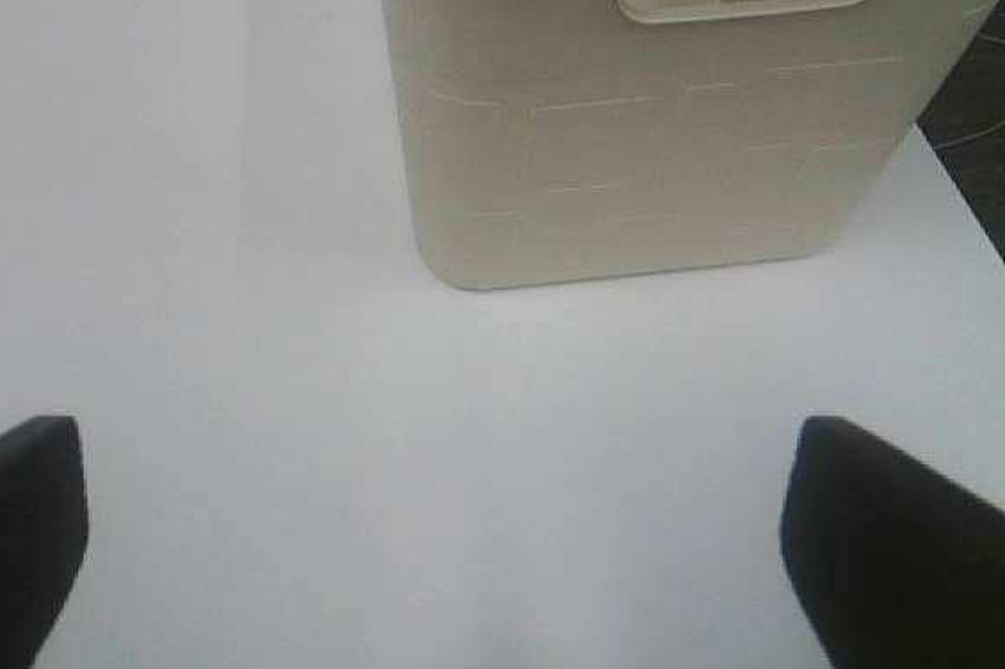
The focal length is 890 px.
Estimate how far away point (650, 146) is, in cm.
34.3
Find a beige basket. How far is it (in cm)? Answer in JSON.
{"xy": [650, 102], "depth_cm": 31.9}
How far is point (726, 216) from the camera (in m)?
0.401
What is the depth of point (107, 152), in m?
0.492
